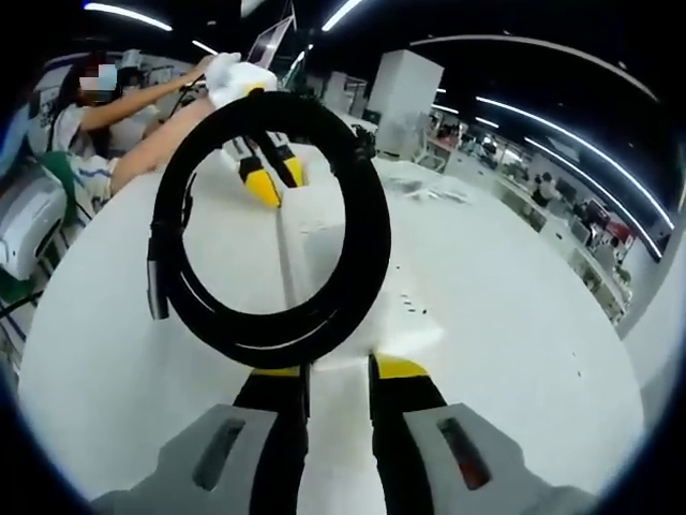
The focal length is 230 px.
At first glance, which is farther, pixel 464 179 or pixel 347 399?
pixel 464 179

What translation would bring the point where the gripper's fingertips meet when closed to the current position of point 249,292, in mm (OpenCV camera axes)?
(-81, -29, 34)

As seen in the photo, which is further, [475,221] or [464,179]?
[464,179]

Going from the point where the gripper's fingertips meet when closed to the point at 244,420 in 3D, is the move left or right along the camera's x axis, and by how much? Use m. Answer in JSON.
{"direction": "left", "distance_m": 0.041}

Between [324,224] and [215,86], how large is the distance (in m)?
0.210

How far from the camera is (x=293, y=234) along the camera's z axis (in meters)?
0.213

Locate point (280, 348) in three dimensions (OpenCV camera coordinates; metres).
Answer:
(-0.024, 0.036, 0.083)

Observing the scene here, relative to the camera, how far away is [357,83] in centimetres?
405.8

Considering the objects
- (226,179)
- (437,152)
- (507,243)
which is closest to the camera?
(226,179)

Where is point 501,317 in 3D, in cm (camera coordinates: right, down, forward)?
(18.3, 6.8, 20.6)

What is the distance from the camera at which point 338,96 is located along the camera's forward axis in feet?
14.099

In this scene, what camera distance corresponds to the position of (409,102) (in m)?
3.574

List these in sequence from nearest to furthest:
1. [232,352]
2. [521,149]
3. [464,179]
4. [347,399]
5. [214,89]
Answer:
[232,352] < [347,399] < [214,89] < [464,179] < [521,149]

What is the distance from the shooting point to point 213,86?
173mm

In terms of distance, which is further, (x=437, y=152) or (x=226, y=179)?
(x=437, y=152)

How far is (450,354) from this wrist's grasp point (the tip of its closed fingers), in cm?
8.6

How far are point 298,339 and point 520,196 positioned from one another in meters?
2.766

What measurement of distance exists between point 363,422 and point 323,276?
105mm

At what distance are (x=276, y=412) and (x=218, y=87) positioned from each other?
294 millimetres

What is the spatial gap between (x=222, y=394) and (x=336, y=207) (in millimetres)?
206

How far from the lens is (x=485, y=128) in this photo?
12.209 ft

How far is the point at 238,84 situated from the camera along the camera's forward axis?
176mm

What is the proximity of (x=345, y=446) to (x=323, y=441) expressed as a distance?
1.3cm

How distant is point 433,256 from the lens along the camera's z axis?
0.869 feet

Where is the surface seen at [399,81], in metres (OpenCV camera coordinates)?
(1.133, -3.417, 3.319)

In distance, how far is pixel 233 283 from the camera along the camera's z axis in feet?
0.535

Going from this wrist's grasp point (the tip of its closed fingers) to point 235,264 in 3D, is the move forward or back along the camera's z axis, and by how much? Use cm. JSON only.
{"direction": "forward", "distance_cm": 5.1}
